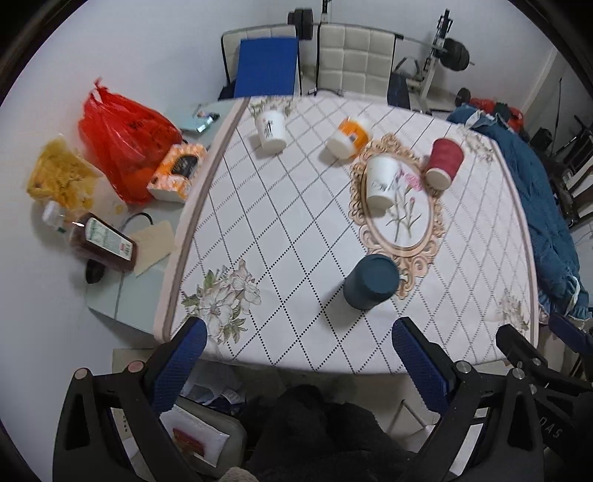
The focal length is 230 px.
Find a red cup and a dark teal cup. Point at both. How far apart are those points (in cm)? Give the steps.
Red cup: pixel (445, 158), depth ~ 39.5 cm
Dark teal cup: pixel (371, 282), depth ~ 27.8 cm
Difference in the image plane ~ 33.8 cm
Depth difference = 39.5 - 27.8 = 11.7 cm
Total distance = sqrt(difference in the image plane**2 + depth difference**2) = sqrt(33.8**2 + 11.7**2) = 35.8 cm
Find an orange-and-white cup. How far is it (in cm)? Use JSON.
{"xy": [348, 139], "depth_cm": 41.8}
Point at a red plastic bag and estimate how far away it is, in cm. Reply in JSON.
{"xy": [122, 137], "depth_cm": 35.3}
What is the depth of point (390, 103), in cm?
136.4
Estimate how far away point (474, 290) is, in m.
0.362
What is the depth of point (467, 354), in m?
0.319
